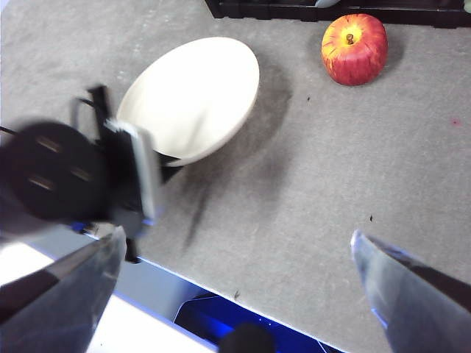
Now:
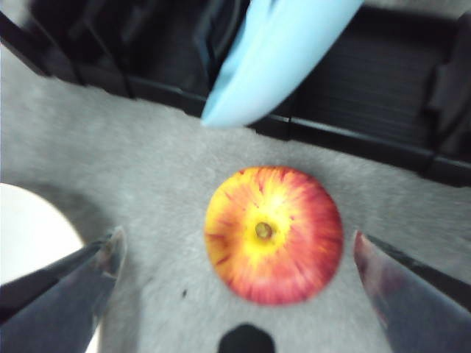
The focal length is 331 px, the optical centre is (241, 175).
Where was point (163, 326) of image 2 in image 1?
[299, 111]
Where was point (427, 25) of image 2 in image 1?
out of view
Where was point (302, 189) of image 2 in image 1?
[366, 17]
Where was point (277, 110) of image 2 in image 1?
[353, 4]
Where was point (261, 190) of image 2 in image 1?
[348, 21]
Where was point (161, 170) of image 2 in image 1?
[290, 49]
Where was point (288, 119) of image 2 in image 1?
[359, 7]
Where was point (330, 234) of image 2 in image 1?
[379, 31]
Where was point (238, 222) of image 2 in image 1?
[338, 35]
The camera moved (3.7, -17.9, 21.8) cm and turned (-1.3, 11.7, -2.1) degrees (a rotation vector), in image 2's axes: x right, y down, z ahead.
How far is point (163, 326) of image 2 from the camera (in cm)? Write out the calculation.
In image 1: (299, 111)
Lens distortion: small
Corrected for the turn = (299, 111) rotated by (1.3, -11.7, 2.1) degrees = (233, 105)
Disparity in y = 105 - 326 = -221 px
Pixels from centre = 105 - 175 = -70 px
Depth = (focal length * move down - pixels from centre * move ahead) / disparity = (331 * (-17.9) - (-70) * 21.8) / (-221) = (-5924.9 - (-1526)) / (-221) = -4398.9 / (-221) = 19.9 cm
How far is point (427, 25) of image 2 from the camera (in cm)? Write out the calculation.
In image 1: out of view, so can't triangulate
Depth by eye: about 23.5 cm
